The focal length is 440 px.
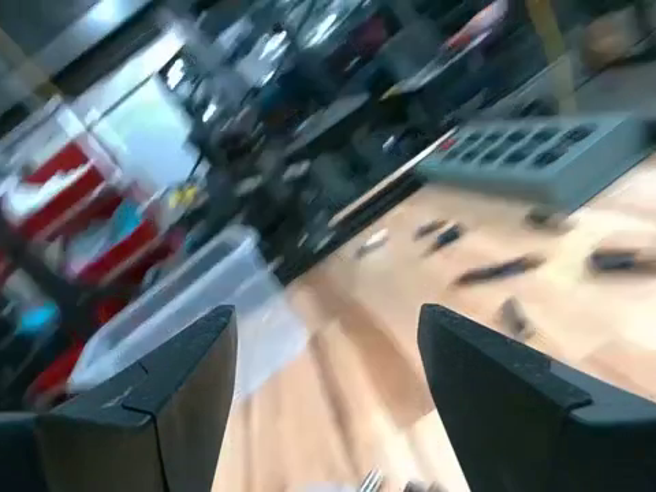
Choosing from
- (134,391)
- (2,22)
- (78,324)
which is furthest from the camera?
(2,22)

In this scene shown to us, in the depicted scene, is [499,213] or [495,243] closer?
[495,243]

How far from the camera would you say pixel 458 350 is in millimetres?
88

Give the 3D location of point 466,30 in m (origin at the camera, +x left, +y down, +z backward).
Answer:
(-0.804, -1.258, -2.646)

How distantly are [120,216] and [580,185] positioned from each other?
268.6 centimetres

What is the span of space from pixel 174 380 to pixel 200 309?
450 millimetres

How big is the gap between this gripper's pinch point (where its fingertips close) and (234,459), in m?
0.39

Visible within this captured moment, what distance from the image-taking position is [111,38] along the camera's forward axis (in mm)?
3057

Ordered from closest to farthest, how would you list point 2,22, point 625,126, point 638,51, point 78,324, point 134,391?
1. point 134,391
2. point 625,126
3. point 78,324
4. point 2,22
5. point 638,51

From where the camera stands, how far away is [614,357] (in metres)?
0.29

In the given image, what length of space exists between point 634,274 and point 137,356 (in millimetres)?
453

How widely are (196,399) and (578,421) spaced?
0.180 ft

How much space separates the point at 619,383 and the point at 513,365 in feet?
0.85

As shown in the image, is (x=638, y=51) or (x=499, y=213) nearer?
(x=499, y=213)

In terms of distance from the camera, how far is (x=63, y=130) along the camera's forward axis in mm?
2887

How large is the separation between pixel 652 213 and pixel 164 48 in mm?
3456

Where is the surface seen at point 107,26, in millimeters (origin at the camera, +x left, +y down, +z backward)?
(1583, -1574, -3036)

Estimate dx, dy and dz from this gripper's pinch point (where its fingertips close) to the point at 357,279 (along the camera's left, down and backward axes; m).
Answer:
(-0.038, 0.028, -0.512)

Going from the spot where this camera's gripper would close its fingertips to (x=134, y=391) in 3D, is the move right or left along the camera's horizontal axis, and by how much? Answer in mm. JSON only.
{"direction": "left", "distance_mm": 29}

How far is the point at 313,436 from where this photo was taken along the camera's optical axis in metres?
0.40

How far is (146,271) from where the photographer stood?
268.4cm

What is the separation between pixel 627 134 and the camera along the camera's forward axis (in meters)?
0.46

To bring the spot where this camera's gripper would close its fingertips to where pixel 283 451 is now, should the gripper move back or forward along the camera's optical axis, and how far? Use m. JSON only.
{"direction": "forward", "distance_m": 0.292}

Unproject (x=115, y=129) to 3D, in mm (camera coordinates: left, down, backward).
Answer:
(1525, -839, -3051)

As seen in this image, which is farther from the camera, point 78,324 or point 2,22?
point 2,22

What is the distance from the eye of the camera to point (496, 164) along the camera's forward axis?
555 mm

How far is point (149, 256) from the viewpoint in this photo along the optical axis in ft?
8.56
